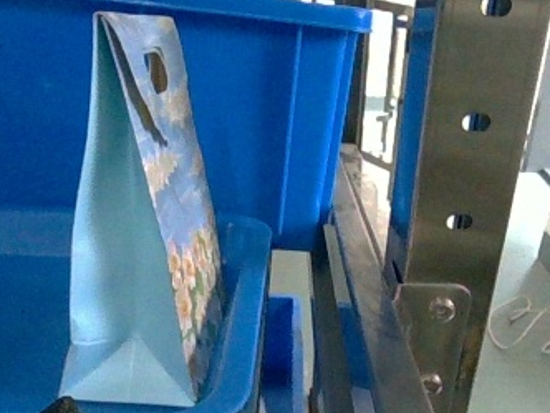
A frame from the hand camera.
<question>Which one is closer up, pixel 280,27 or pixel 136,48?</question>
<answer>Pixel 136,48.</answer>
<question>Pixel 487,191 is less than 0.15 meters from camera, true? True or false?</question>
<answer>False.</answer>
<question>Let me know the depth of pixel 487,140. Round it.</question>
<answer>Approximately 0.30 meters.</answer>
<question>Please tell me the depth of pixel 474,138 as seen from the camera. Round it.</question>
<answer>Approximately 0.30 meters.</answer>
<question>How far into the scene is pixel 241,60, counting from the camera? Round it.</question>
<answer>Approximately 0.44 meters.</answer>
<question>Pixel 275,193 is less than 1 meter from camera, true? True or false?</question>
<answer>True.</answer>
<question>How far is pixel 487,191 away from pixel 136,48? Round it.</question>
<answer>Approximately 0.17 meters.</answer>
